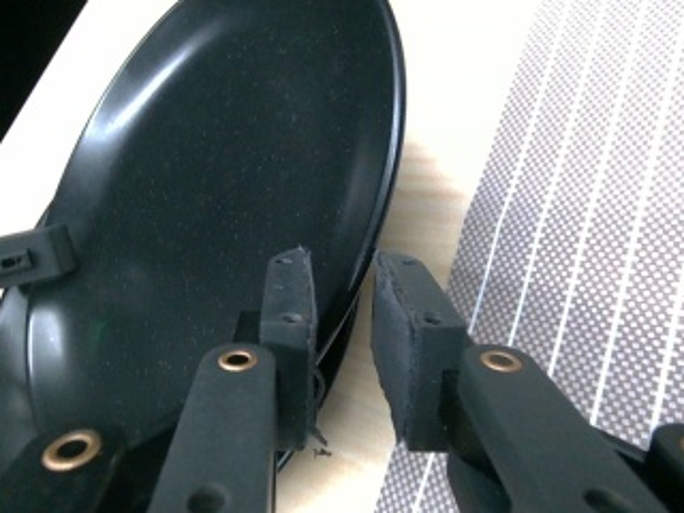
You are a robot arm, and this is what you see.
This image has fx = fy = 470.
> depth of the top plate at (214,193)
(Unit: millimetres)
190 millimetres from the camera.
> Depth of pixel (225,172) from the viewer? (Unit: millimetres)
Its depth is about 189 millimetres.
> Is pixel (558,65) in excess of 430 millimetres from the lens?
No
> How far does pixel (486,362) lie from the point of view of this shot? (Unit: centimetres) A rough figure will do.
That's 7 centimetres.
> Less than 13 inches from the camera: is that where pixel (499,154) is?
Yes
